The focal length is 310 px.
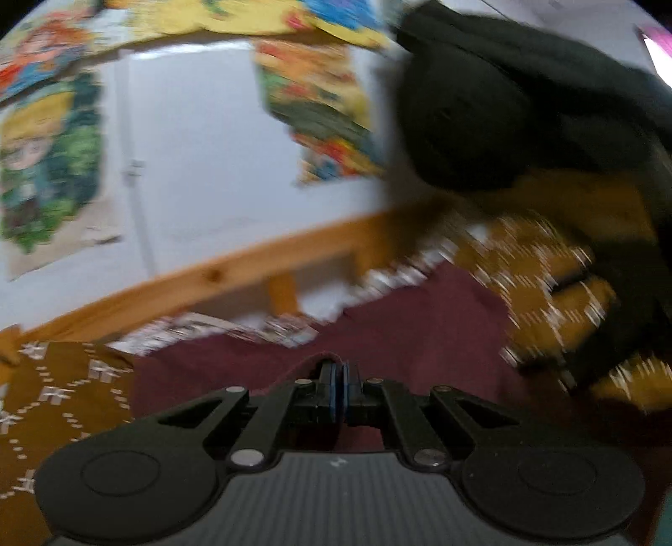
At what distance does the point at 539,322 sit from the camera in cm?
35.7

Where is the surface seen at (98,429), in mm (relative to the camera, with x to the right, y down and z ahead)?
(-211, 120, 192)

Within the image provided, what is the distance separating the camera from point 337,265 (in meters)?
0.608

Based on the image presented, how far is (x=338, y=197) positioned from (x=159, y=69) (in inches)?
17.99

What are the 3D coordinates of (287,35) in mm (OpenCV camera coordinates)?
(-111, -563, 503)

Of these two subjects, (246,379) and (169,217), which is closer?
(246,379)

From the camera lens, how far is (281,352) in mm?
367

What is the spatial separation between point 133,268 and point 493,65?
2.229 ft

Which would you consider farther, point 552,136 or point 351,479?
point 552,136

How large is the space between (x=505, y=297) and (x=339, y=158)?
1.412 feet

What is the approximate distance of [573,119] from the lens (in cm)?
35.1

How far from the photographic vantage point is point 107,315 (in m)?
0.363

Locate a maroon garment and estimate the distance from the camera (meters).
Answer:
(420, 336), 0.361 meters

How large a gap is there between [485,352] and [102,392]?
416 millimetres

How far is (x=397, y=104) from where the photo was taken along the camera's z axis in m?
0.467

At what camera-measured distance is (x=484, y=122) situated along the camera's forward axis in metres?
0.380

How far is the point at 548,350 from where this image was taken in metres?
0.314

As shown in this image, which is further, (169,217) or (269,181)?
(269,181)
